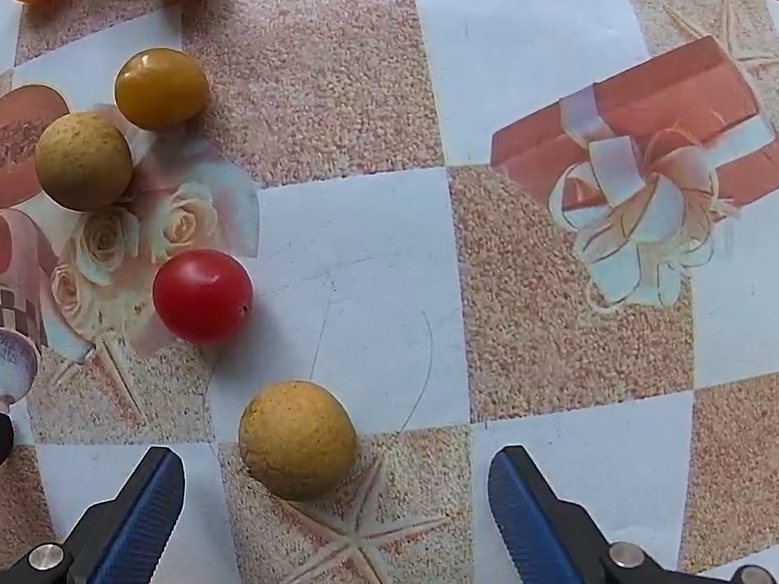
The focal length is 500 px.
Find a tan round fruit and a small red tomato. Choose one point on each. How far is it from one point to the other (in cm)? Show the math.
Tan round fruit: at (295, 432), depth ≈ 10.1 cm
Small red tomato: at (200, 289), depth ≈ 10.7 cm
Difference across the image ≈ 3.7 cm
Depth difference = 10.7 - 10.1 = 0.6 cm
Total distance = √(difference across the image² + depth difference²) = √(3.7² + 0.6²) = 3.7 cm
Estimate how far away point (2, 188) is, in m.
0.13
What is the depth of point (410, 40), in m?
0.11
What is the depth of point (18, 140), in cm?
13.0
